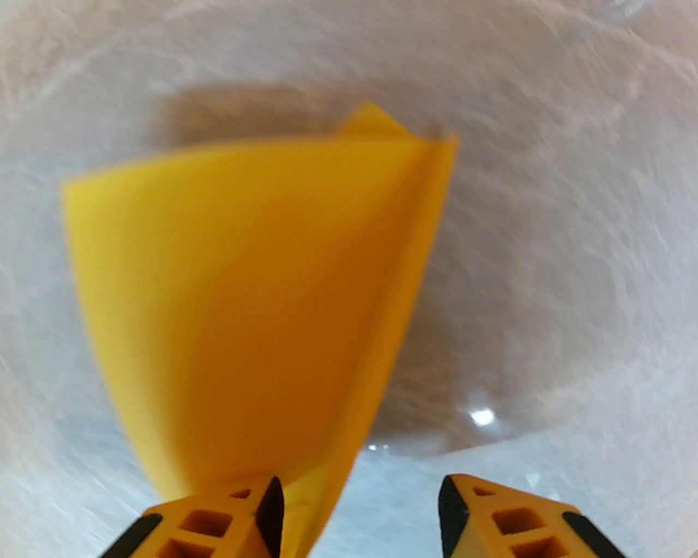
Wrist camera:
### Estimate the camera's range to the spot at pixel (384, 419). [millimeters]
98

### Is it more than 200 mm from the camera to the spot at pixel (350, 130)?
no

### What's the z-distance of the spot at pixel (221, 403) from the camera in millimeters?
92

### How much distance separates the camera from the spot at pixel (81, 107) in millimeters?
74

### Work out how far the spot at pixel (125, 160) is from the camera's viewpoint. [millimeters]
80

